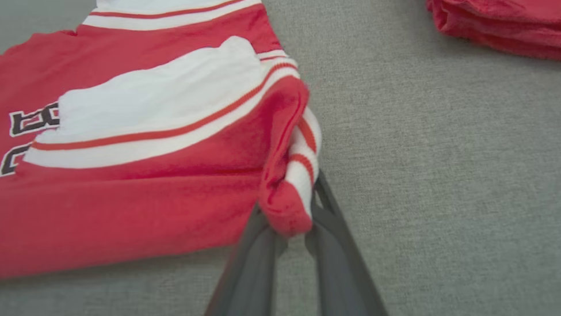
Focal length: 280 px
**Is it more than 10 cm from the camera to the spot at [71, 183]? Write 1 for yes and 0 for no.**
1

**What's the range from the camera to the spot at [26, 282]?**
about 15.9 cm

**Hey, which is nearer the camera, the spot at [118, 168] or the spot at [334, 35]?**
the spot at [118, 168]

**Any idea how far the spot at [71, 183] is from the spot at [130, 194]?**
about 3.6 cm

